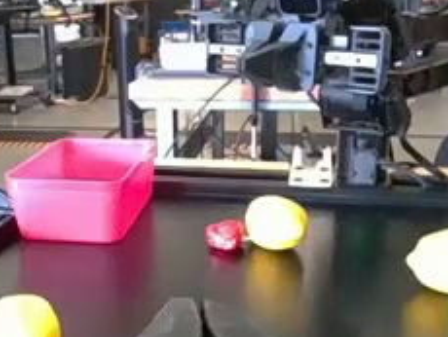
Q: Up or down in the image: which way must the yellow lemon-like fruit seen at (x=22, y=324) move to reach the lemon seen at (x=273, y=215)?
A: up
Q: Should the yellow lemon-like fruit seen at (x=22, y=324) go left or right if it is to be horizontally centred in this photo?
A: right
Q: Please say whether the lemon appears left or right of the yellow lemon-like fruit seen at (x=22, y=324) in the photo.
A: right
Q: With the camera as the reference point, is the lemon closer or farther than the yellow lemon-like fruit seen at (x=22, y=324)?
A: farther
